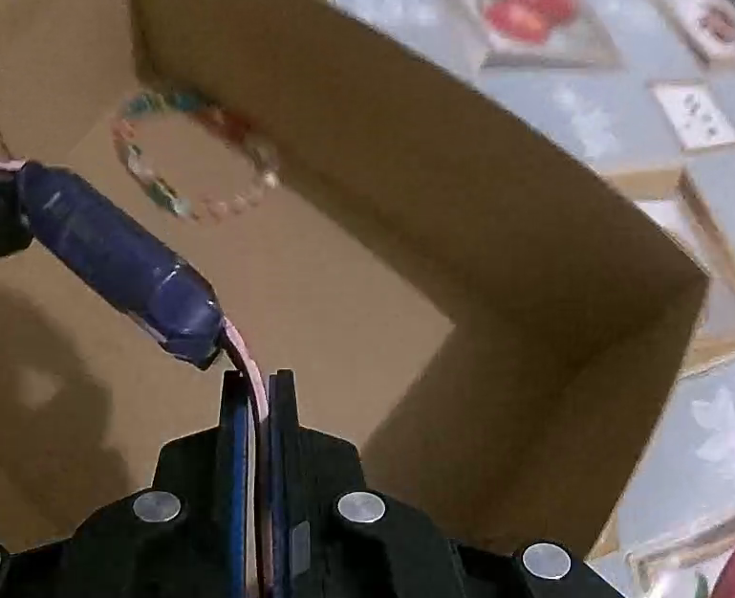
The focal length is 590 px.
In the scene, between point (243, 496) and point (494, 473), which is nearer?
point (243, 496)

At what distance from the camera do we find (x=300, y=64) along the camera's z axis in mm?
234

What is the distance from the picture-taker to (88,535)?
6.6 cm

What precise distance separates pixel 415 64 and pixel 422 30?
0.503 ft

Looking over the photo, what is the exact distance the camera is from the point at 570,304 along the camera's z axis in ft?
0.788

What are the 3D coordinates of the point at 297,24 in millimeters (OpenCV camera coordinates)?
(-26, -111, 218)

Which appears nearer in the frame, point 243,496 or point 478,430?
point 243,496

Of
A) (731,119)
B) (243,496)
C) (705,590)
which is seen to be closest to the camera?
(243,496)

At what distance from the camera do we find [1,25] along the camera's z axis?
0.582ft

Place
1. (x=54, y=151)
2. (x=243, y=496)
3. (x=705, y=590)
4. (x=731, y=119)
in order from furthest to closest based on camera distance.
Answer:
(x=731, y=119)
(x=54, y=151)
(x=705, y=590)
(x=243, y=496)

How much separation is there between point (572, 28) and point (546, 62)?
0.176 ft

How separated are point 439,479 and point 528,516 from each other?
49mm

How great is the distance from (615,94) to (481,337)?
196 mm

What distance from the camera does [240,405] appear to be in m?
0.099

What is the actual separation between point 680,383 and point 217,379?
0.220 metres

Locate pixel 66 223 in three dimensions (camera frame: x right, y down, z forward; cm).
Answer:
(-5.5, -1.3, 9.6)

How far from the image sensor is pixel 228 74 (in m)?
0.263

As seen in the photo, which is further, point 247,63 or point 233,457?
point 247,63

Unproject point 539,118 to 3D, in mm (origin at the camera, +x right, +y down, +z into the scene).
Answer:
(101, -100, 316)

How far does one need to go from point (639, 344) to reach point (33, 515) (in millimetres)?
246

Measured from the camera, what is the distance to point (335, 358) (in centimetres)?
25.0

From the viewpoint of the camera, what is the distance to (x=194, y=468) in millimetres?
87

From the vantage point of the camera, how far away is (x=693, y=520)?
0.231 metres
